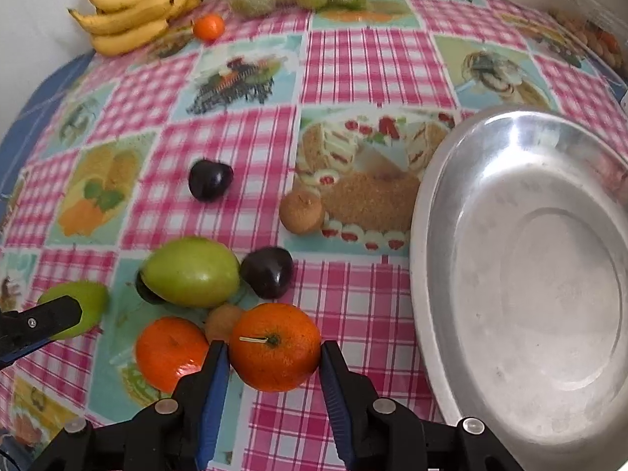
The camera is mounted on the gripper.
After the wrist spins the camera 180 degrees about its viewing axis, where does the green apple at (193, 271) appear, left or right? Right.
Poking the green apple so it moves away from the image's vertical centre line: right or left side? Right.
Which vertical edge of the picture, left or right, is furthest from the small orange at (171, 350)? Right.
